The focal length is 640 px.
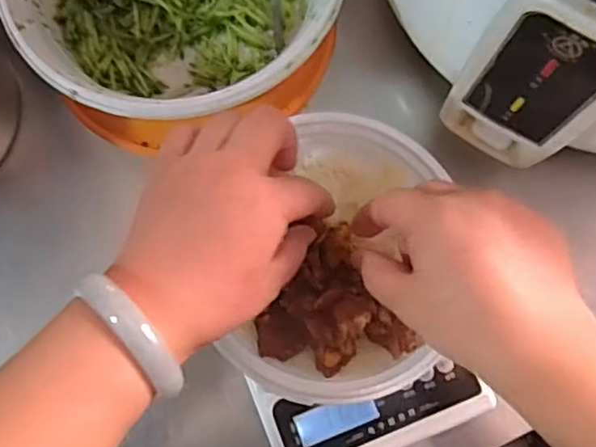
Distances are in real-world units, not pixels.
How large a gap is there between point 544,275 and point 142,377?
0.589 ft

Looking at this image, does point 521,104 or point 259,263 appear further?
point 521,104

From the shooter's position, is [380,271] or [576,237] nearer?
[380,271]

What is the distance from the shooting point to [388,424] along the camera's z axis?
1.461 feet

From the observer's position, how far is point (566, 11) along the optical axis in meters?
0.300

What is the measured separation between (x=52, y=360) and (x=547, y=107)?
0.952 feet

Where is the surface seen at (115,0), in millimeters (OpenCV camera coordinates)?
(-145, -176, 484)

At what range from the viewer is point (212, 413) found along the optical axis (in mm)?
462

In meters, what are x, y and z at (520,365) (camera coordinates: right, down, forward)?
(0.090, 0.057, 0.277)

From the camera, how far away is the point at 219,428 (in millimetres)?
461

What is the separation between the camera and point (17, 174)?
51.6 cm

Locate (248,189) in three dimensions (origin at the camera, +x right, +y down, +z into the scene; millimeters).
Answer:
(-23, -16, 297)

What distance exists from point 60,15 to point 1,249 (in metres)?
0.189

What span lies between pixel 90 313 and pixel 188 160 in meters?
0.085

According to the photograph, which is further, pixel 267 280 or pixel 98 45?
pixel 98 45

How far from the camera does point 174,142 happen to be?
12.61 inches

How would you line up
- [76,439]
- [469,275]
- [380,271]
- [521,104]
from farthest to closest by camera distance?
[521,104]
[380,271]
[469,275]
[76,439]

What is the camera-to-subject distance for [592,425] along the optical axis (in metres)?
0.267

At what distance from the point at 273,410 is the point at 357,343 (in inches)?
3.39

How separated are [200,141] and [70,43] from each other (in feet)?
0.744

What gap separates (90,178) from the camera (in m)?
0.555

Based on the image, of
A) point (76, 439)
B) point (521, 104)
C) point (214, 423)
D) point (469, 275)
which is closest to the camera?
point (76, 439)

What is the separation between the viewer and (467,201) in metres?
0.301
